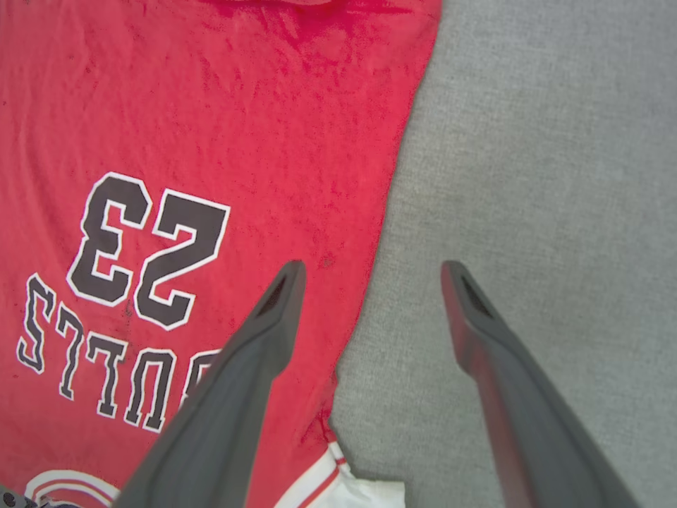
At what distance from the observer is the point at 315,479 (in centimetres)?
20.8

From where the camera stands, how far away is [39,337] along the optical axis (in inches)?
9.60

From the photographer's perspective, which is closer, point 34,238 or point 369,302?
point 369,302

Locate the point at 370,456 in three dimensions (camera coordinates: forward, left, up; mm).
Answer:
(212, -20, -126)

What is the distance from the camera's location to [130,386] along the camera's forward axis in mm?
233

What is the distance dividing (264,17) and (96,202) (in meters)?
0.156

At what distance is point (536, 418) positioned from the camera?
0.195 ft

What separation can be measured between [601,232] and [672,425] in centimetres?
12.8

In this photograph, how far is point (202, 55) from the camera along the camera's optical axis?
0.705ft

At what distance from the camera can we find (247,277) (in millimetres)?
214

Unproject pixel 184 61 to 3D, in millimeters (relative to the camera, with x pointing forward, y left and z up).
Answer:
(217, 95, 119)

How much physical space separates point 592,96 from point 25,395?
16.76 inches

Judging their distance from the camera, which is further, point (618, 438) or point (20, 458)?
point (20, 458)

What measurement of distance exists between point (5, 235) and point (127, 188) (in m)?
0.099

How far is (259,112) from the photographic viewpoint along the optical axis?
209 millimetres

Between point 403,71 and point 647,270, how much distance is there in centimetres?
18.4

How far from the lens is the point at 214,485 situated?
0.056 m

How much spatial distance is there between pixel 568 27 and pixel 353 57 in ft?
0.424

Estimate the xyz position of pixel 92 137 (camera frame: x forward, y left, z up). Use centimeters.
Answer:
(22.7, 15.7, 7.4)

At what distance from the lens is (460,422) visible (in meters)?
0.202

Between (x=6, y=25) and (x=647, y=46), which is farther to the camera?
(x=6, y=25)
